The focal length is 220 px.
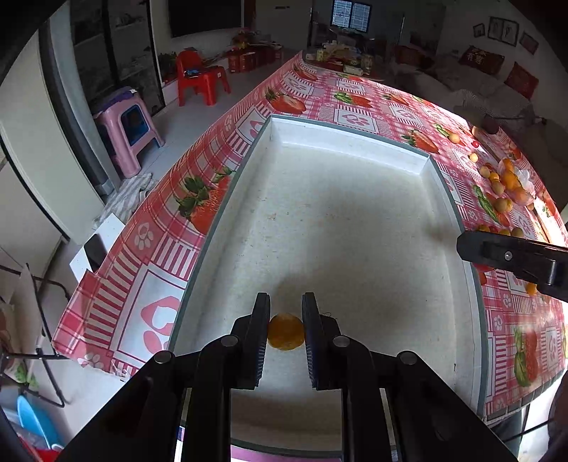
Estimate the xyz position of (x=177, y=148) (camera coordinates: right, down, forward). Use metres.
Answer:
(-0.692, -0.606, 1.183)

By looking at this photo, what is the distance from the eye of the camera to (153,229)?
136 millimetres

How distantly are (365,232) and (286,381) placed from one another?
134 millimetres

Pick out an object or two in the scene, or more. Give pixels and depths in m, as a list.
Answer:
- pink stool [126, 124]: 0.860 m
- yellow-orange tomato [286, 331]: 0.109 m
- white tray [348, 142]: 0.242 m

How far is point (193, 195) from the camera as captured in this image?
172 mm

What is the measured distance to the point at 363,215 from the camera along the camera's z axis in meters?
0.192

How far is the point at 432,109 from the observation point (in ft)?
1.518

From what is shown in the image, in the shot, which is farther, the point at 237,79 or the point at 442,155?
the point at 237,79

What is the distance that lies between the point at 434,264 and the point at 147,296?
9.36 inches

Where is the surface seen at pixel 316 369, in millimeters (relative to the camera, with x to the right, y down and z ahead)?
(11, 45, 69)

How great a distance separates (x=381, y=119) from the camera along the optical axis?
339mm

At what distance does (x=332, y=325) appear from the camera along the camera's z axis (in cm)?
9.2

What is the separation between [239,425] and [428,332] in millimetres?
150

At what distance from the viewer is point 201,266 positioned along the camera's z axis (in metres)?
0.124

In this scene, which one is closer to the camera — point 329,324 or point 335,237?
point 329,324

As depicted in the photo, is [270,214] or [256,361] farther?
[270,214]

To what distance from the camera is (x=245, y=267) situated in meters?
0.156

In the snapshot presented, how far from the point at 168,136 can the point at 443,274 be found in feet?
5.428
